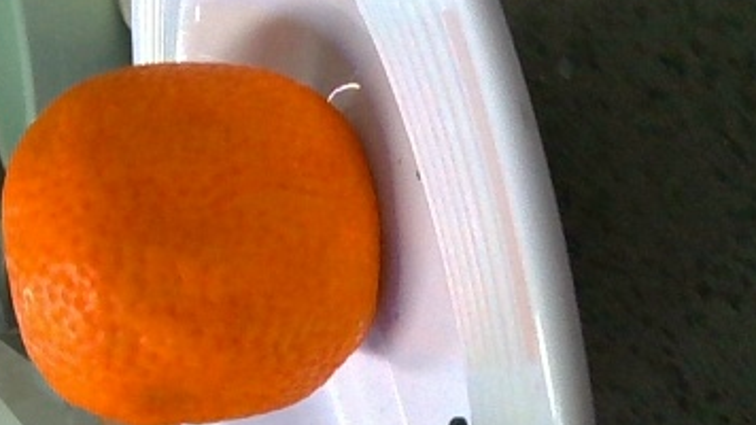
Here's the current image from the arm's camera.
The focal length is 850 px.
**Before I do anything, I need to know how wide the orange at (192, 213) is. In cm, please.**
A grasp on the orange at (192, 213) requires a jaw opening of about 6 cm.

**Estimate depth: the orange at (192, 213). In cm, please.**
The range from the camera to the orange at (192, 213) is 13 cm.

